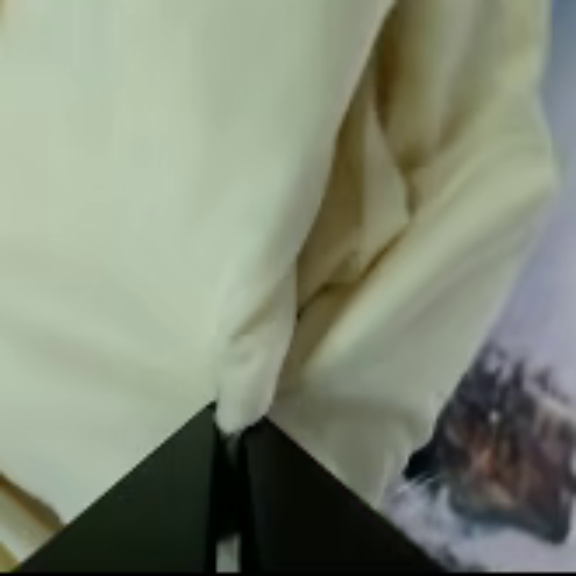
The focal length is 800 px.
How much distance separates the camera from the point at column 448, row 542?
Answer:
27.1 centimeters.
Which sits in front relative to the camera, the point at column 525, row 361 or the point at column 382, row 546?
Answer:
The point at column 382, row 546.
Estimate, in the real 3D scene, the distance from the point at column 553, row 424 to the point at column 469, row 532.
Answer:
5.2 centimeters.
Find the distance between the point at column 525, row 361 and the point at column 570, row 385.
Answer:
1.6 centimeters.
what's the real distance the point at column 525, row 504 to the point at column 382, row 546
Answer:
13.4 centimeters.
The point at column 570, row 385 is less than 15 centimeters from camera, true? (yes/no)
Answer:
No.
